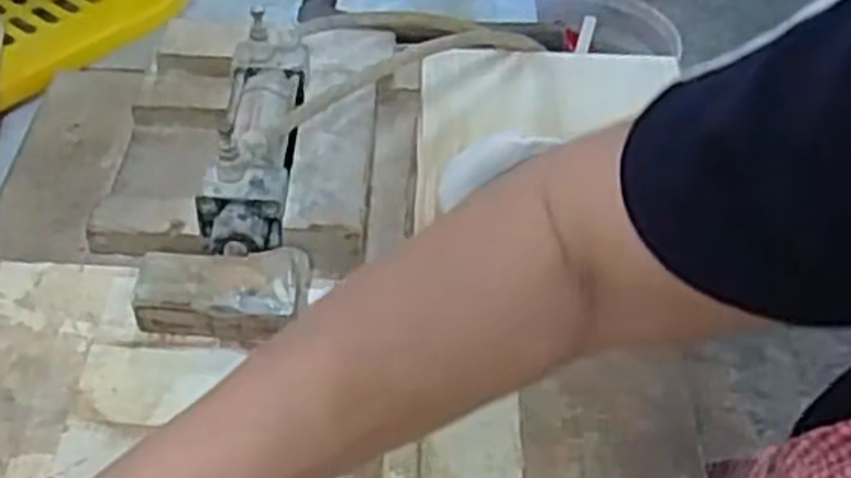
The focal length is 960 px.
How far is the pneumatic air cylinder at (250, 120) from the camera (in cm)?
53.2
